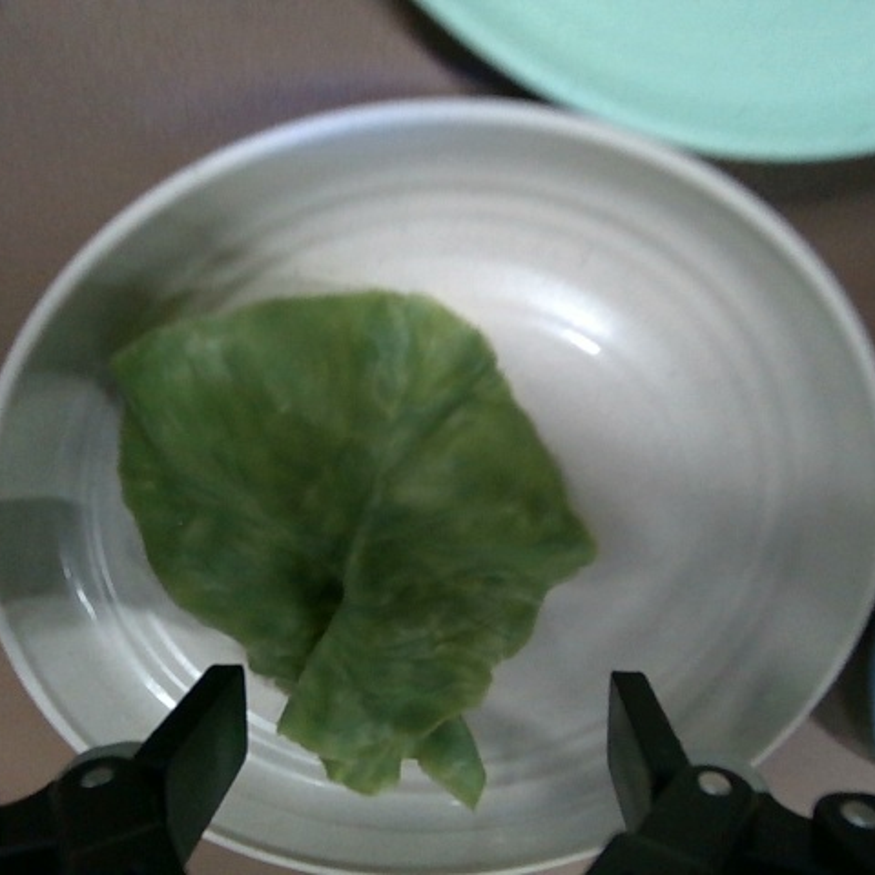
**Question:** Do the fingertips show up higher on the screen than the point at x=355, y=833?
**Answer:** yes

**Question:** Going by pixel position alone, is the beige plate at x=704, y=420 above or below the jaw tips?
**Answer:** above

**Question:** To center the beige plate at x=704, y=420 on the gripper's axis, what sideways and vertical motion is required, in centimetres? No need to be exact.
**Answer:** 7 centimetres to the right and 7 centimetres up

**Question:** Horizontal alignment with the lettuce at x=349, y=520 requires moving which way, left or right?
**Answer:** left

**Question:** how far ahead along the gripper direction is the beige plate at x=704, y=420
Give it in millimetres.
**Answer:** 9 millimetres

